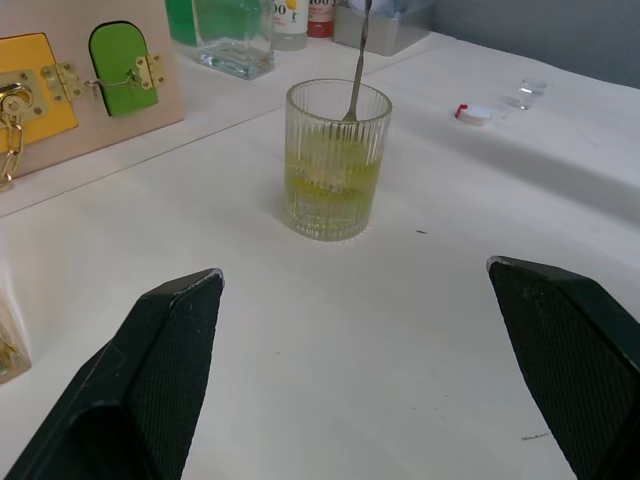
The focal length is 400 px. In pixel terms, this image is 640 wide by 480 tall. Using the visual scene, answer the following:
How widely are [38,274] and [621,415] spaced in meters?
0.294

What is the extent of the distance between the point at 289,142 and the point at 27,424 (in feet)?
0.662

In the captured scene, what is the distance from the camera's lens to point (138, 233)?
28.1 cm

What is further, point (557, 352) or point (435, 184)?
point (435, 184)

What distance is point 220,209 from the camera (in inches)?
12.05

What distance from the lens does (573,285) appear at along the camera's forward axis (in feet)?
0.242

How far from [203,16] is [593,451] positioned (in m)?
0.532

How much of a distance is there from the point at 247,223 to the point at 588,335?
25.3 cm

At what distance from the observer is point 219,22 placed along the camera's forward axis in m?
0.456

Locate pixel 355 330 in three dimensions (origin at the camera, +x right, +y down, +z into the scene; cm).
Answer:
(2.1, 5.3, 23.2)

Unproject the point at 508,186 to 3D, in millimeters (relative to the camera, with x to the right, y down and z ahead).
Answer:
(171, -49, 357)

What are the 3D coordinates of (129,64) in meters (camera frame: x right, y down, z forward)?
(-0.158, -0.146, 0.324)

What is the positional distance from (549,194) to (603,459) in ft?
1.114

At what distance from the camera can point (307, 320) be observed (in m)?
0.236

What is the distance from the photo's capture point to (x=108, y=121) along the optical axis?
339 millimetres

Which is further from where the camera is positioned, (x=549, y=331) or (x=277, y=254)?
(x=277, y=254)

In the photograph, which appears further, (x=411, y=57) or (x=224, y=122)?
(x=411, y=57)

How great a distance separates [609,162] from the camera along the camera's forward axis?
15.86 inches

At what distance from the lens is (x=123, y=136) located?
35.5cm

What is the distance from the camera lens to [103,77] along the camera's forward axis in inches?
12.34

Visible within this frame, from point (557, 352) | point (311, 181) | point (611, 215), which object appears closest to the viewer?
point (557, 352)

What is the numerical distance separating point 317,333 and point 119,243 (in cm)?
15.4

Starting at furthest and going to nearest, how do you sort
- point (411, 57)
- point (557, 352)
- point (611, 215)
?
point (411, 57), point (611, 215), point (557, 352)
